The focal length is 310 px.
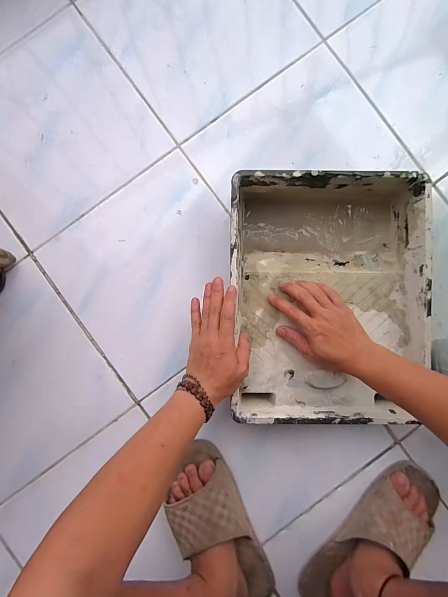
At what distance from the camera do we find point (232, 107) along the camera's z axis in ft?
1.71

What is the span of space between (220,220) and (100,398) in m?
0.35

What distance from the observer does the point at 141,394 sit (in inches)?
19.93

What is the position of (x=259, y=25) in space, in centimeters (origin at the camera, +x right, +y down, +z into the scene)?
(6.0, -46.5, 53.0)

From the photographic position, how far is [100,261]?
1.688 ft

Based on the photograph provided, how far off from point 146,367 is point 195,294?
0.477 feet

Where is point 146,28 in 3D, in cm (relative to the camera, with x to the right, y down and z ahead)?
(-13.3, -46.1, 53.0)

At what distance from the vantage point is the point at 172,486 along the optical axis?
0.48 m

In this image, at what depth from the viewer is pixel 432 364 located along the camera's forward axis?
17.58 inches

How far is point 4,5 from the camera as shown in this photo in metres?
0.54

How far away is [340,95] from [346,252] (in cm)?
26.5

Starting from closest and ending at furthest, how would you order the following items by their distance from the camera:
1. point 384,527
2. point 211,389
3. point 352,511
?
point 211,389 → point 384,527 → point 352,511

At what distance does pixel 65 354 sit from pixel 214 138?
1.431ft

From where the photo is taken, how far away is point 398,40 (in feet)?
1.70

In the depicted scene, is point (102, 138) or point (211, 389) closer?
point (211, 389)

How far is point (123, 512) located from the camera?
0.865 feet

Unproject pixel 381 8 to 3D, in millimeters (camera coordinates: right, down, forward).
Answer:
(263, -485, 520)

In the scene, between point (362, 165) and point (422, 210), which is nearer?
point (422, 210)

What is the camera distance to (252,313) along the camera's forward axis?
18.62 inches

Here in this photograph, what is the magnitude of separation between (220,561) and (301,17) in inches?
33.70

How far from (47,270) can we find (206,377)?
327mm

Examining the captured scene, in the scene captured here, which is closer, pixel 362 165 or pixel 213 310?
pixel 213 310

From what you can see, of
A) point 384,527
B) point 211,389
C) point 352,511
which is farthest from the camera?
point 352,511
